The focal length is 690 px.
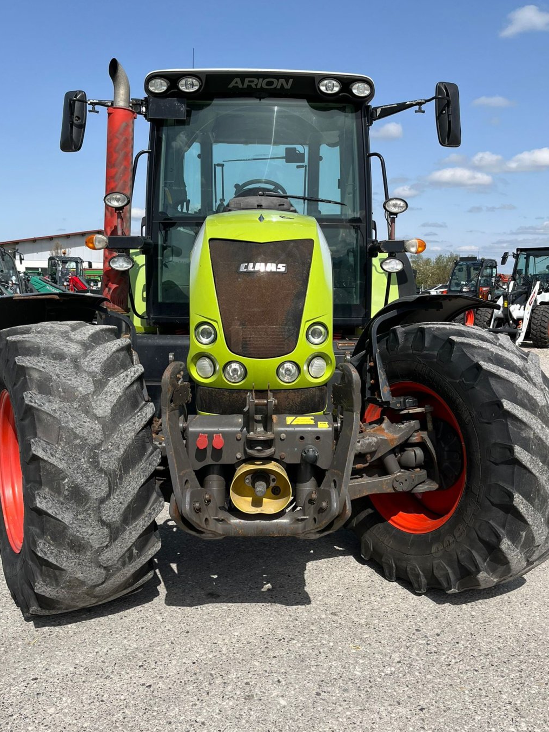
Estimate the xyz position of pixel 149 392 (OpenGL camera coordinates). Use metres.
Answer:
(-0.69, -0.15, -3.77)

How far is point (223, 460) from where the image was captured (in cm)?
274

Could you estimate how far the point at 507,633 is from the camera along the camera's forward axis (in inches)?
114

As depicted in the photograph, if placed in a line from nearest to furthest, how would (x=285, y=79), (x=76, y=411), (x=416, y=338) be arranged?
(x=76, y=411) → (x=416, y=338) → (x=285, y=79)

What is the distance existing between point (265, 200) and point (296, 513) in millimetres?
1712

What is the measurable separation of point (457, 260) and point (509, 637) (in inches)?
868

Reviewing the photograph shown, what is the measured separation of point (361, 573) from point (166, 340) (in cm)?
158

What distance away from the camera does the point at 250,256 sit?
2.94 m

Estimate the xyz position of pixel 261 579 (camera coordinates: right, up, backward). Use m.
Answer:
(-0.06, -1.05, -3.38)

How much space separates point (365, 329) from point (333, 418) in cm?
62

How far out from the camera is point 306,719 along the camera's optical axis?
7.61ft

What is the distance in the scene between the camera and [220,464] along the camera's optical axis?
2.79m

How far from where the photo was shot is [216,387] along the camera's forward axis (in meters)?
2.96

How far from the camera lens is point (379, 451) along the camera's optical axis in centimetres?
311

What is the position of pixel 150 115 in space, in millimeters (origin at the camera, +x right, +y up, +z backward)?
(-715, 1438, -3956)

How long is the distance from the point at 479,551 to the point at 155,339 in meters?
1.96

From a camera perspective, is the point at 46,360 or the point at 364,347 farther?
the point at 364,347

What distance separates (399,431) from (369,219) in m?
1.50

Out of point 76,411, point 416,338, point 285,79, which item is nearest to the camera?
point 76,411

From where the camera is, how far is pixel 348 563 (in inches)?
142

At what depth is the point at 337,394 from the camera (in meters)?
2.97

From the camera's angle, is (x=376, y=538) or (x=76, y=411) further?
(x=376, y=538)
